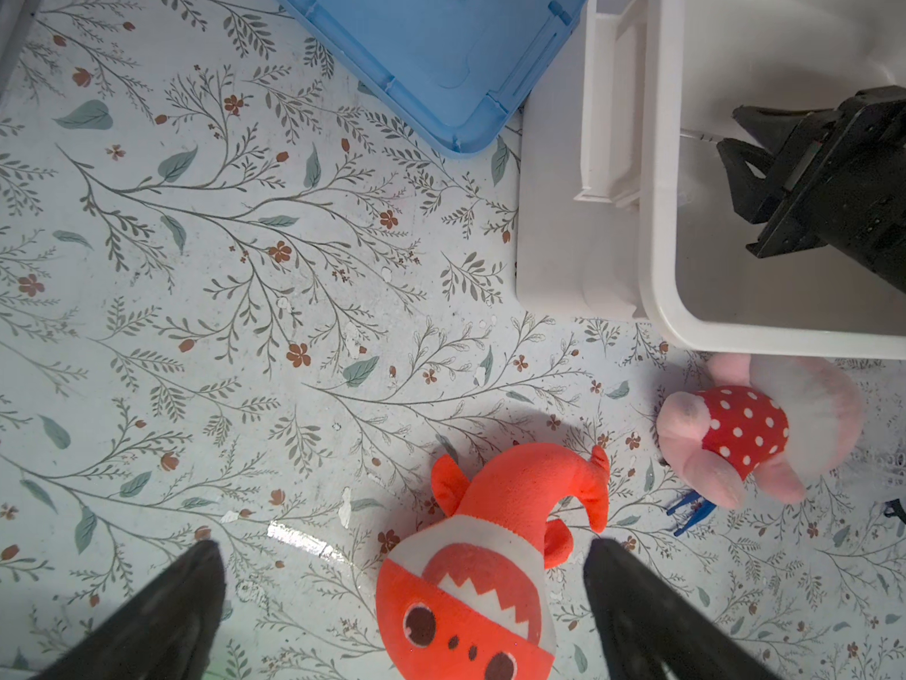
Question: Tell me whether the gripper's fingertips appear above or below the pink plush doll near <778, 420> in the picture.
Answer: below

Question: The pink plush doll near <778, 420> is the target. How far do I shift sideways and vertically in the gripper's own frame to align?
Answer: right 33.2 cm / down 12.5 cm

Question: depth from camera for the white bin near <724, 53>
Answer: 30.1 cm

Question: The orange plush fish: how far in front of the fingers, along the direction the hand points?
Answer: 8.8 cm

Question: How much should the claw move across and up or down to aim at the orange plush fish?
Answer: right 3.7 cm / down 17.0 cm

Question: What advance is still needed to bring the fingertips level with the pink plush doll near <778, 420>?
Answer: 21.3 cm

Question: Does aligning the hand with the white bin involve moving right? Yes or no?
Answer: yes

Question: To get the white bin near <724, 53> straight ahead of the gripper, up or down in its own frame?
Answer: up

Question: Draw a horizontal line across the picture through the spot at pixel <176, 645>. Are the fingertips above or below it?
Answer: above

